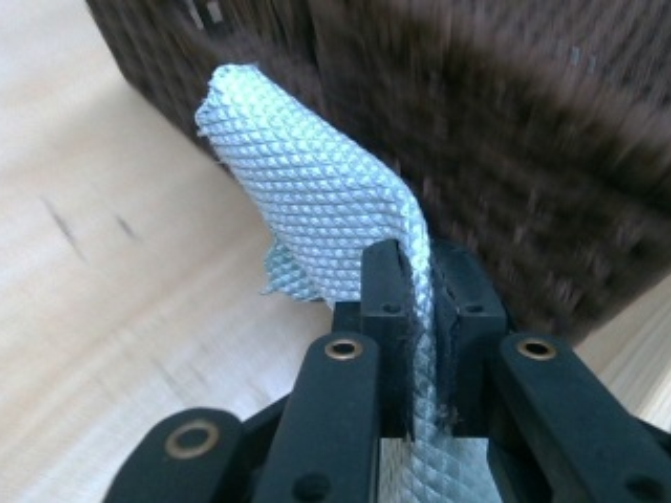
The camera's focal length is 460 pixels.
Measured in 3D, the distance from the surface at <441, 265> to the surface at <648, 118> is 0.044 metres.
Measured in 3D, the distance from the cloth at <332, 200> to the surface at <292, 455> is 0.069 metres.
Measured in 3D, the distance from the surface at <208, 223> to the surface at <107, 409> is 0.083 metres.
Measured in 3D, the distance from the surface at <84, 468> to the surface at <51, 149> is 0.154 metres.
For the surface at <84, 468> versus the cloth at <332, 200>, closer to the camera is the cloth at <332, 200>.
The range from the camera to the surface at <107, 409> is 0.166 metres.
